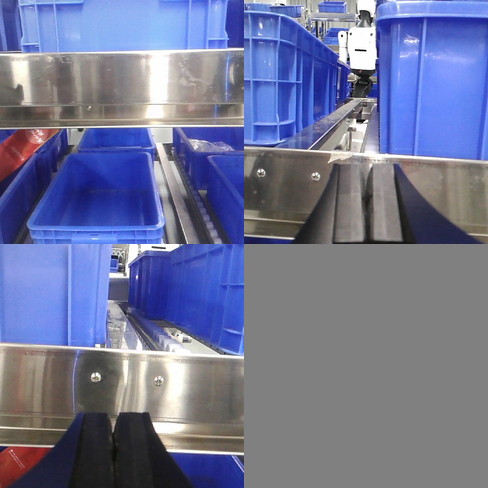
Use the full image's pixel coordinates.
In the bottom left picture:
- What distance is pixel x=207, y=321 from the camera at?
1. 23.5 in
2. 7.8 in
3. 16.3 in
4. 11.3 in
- 3
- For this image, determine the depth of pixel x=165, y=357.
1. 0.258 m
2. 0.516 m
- 1
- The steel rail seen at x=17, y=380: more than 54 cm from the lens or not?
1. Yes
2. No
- 2
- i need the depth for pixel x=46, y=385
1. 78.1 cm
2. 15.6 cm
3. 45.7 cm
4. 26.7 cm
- 4
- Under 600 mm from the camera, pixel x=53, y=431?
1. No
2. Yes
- 2
